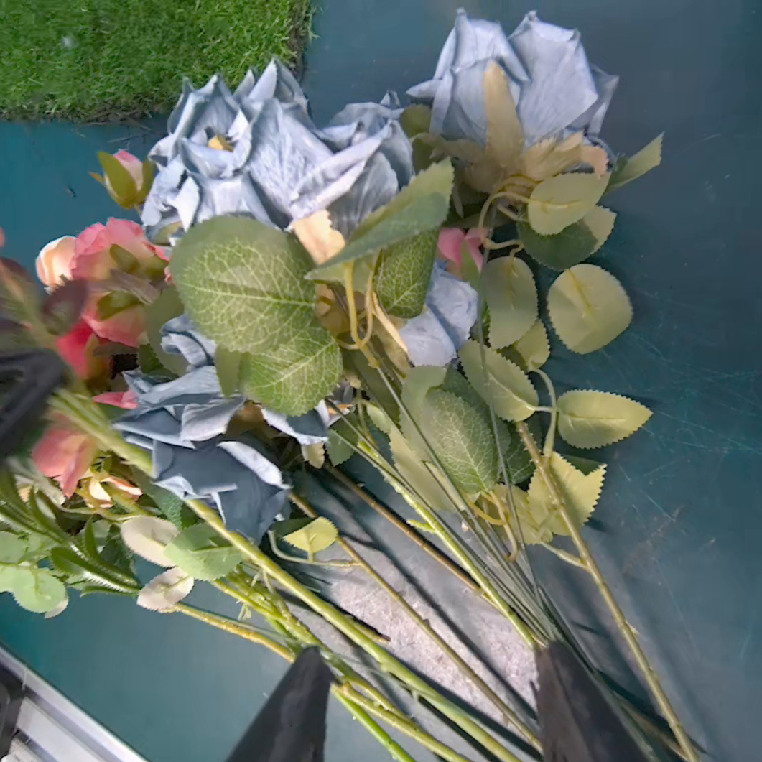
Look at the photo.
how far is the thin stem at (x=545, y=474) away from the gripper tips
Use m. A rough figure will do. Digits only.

0.15

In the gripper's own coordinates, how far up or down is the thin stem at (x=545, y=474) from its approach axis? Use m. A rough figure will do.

down 0.04

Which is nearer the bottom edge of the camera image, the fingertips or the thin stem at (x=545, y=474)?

the fingertips

